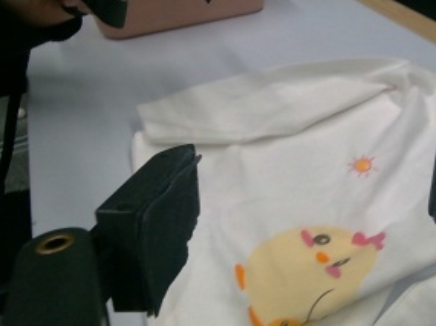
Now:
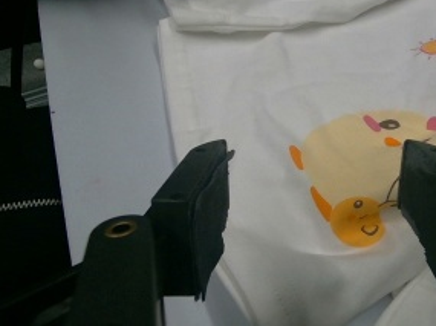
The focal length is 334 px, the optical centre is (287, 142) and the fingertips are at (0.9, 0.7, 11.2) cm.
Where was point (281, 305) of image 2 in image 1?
out of view
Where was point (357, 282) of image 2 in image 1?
out of view
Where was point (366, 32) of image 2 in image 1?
[311, 146]
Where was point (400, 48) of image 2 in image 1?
[337, 163]
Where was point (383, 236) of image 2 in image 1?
out of view
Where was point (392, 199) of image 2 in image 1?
[313, 319]
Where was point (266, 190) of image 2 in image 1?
[212, 309]
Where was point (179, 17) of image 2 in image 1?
[151, 132]
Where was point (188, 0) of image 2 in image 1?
[161, 115]
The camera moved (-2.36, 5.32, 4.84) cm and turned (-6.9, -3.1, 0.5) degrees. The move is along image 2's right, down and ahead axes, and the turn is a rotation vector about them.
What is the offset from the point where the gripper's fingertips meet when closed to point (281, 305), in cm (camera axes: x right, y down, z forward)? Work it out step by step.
Match in image 1: out of view, so can't triangulate
Depth by eye ≈ 13.8 cm
Right of the camera = (x − centre x) × depth / focal length = (281 − 287) × 13.8 / 334 = -0.2 cm
Down from the camera = (y − centre y) × depth / focal length = (305 − 142) × 13.8 / 334 = 6.7 cm
Offset = (right, down, depth) − fingertips = (-0.2, 6.7, 13.8) − (0.9, 0.7, 11.2) = (-1.1, 6.0, 2.6) cm
Would the fingertips close on that exact spot? no
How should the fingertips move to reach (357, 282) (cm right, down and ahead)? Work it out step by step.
Match in image 1: out of view, so can't triangulate
Depth by eye ≈ 14.4 cm
Right of the camera = (x − centre x) × depth / focal length = (357 − 287) × 14.4 / 334 = 3.0 cm
Down from the camera = (y − centre y) × depth / focal length = (282 − 142) × 14.4 / 334 = 6.0 cm
Offset = (right, down, depth) − fingertips = (3.0, 6.0, 14.4) − (0.9, 0.7, 11.2) = (2.1, 5.3, 3.2) cm
Would the fingertips close on that exact spot? no
